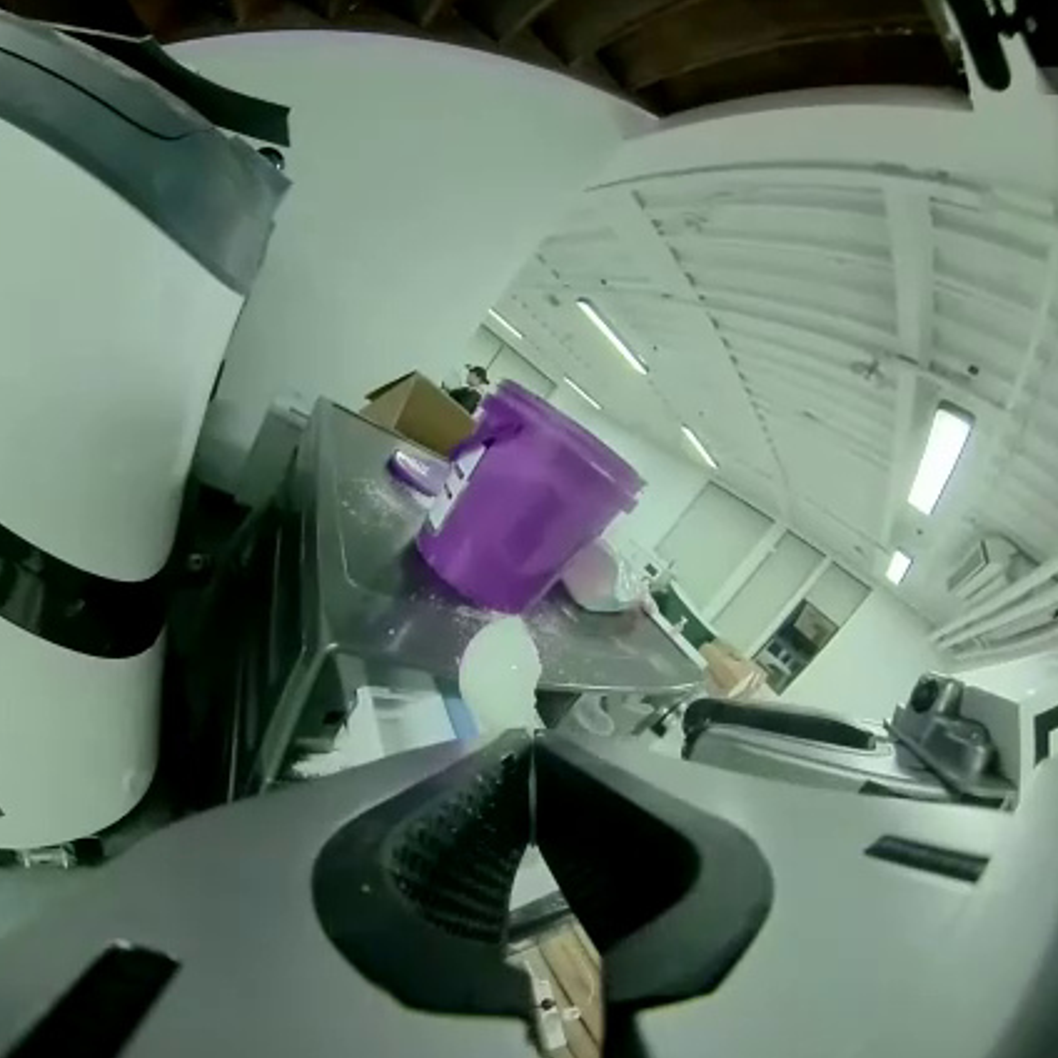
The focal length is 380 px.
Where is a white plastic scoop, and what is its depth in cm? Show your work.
Position in the image: (500, 669)
Endpoints: (457, 676), (540, 676)
Span in pixels = 540 − 457 = 83 px
Real span ≈ 3.0 cm
Distance = focal length × real span ÷ span in pixels = 380 × 3.0 ÷ 83 = 13.7 cm
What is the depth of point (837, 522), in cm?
373.9
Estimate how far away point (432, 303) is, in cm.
130.5
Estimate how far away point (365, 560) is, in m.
0.258
